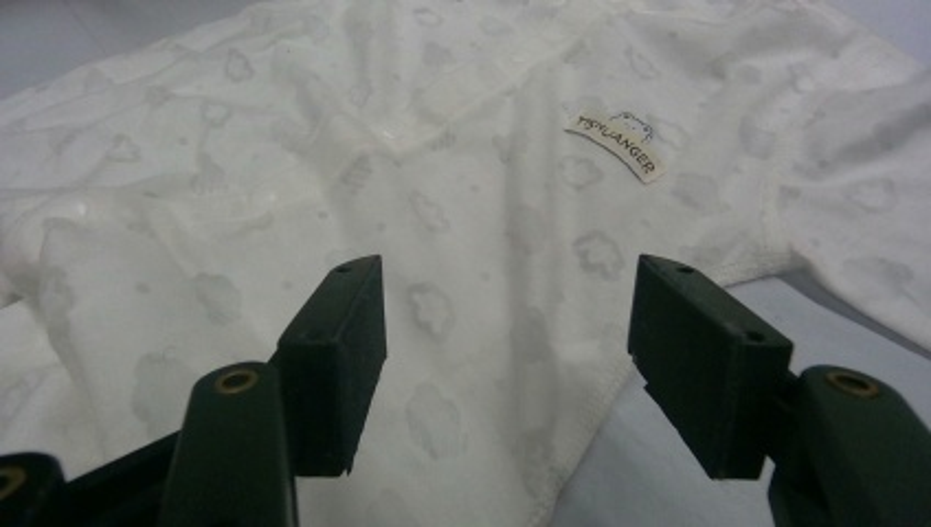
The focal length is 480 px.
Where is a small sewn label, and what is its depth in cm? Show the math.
Location: (622, 135)
Edge pixels: (584, 112), (661, 164)
Size in pixels = √((661 − 584)² + (164 − 112)²) = 93 px
True size ≈ 3.7 cm
Depth = focal length × true size ÷ size in pixels = 480 × 3.7 ÷ 93 = 19.1 cm
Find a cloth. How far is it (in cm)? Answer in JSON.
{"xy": [323, 132], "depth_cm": 18.7}
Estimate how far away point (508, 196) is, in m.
0.171
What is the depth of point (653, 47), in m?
0.207
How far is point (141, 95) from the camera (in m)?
0.212
